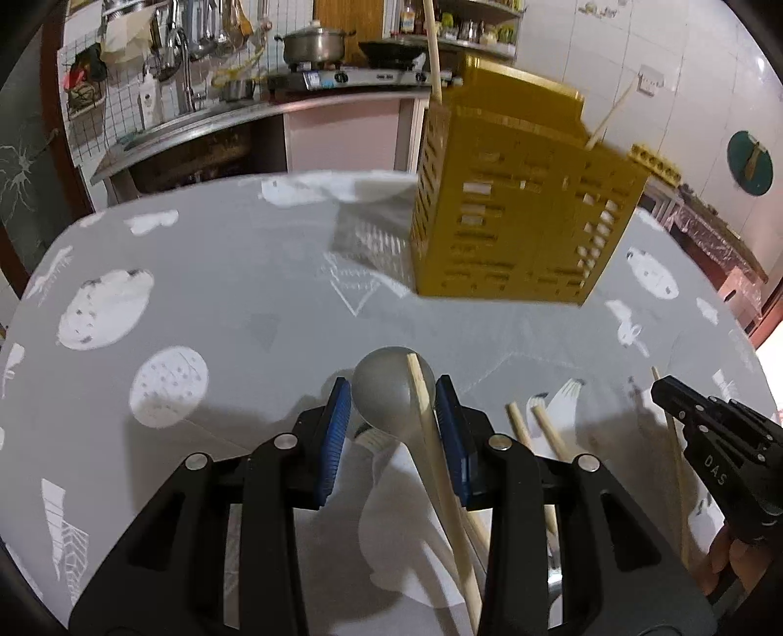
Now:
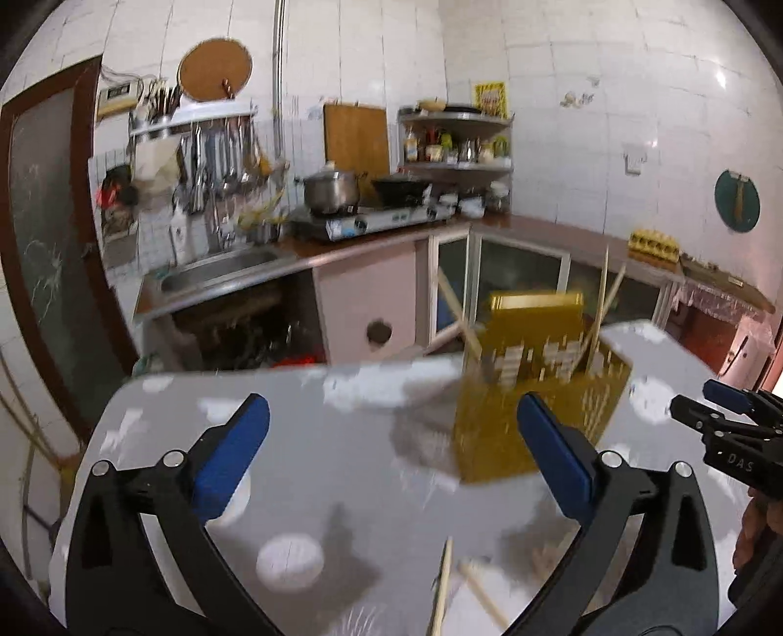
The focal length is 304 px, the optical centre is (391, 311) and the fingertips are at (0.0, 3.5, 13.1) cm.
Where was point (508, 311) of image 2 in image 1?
[488, 69]
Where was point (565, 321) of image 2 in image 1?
[561, 114]
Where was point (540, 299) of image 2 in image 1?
[529, 74]
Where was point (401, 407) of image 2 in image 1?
[349, 203]
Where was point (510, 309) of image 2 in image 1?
[491, 68]
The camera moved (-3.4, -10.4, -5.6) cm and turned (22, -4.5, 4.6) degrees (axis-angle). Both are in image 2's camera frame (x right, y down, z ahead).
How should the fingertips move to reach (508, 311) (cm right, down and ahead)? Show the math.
Same point in image 1: (488, 69)
Lens distortion: too large to triangulate
Estimated depth ≈ 25.6 cm
Right of the camera ≈ 10.4 cm
Down from the camera ≈ 0.0 cm
Offset = (right, down, depth) − fingertips = (10.4, 0.0, 25.6) − (0.0, 3.5, 13.1) = (10.4, -3.5, 12.5) cm
Is that point where the fingertips would close? no
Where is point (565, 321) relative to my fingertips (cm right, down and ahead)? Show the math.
Same point in image 1: (561, 114)
Lens distortion: too large to triangulate
Estimated depth ≈ 26.5 cm
Right of the camera ≈ 17.3 cm
Down from the camera ≈ 0.9 cm
Offset = (right, down, depth) − fingertips = (17.3, 0.9, 26.5) − (0.0, 3.5, 13.1) = (17.3, -2.6, 13.4) cm
Is that point where the fingertips would close? no
